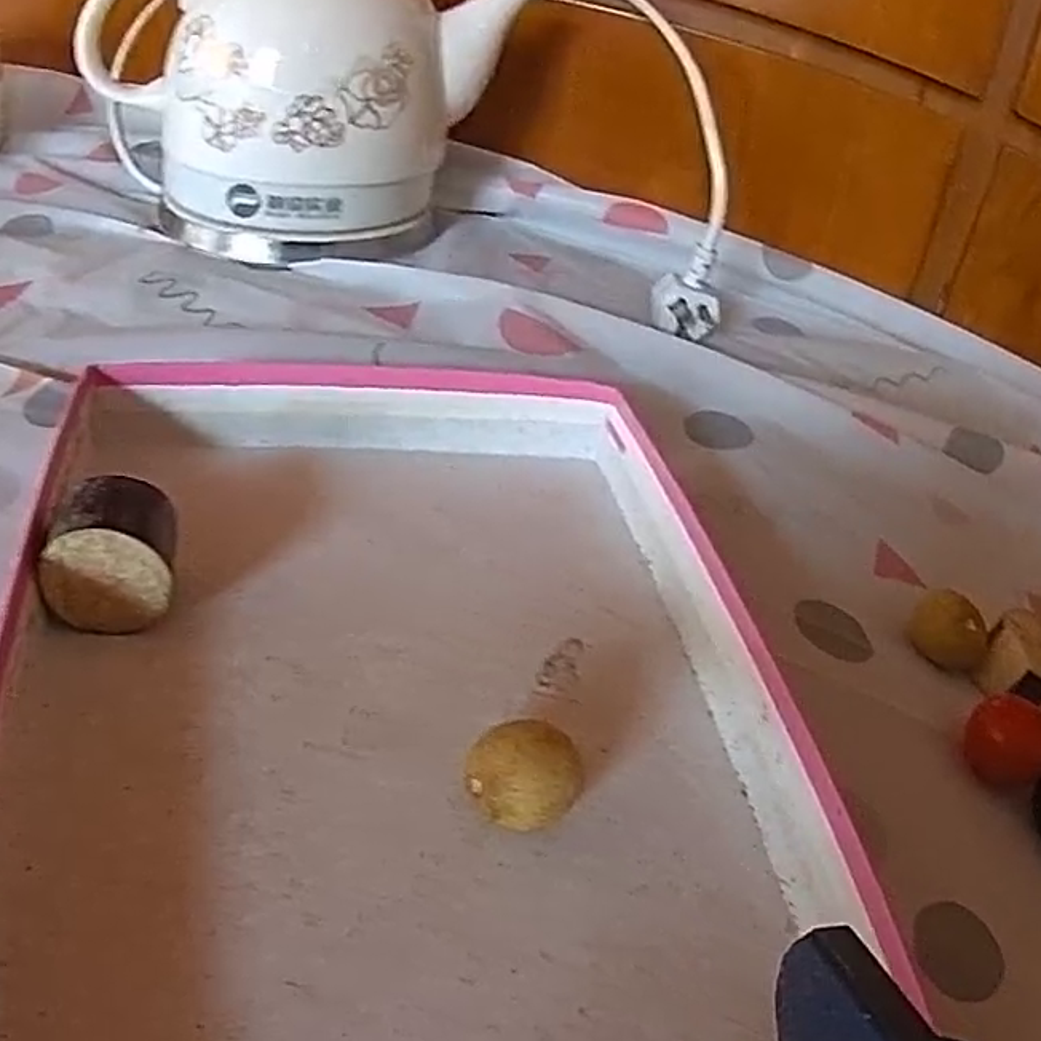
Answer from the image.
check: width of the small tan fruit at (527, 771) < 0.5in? no
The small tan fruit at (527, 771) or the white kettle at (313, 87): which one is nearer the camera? small tan fruit
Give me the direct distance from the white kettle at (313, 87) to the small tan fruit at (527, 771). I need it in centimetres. 34.3
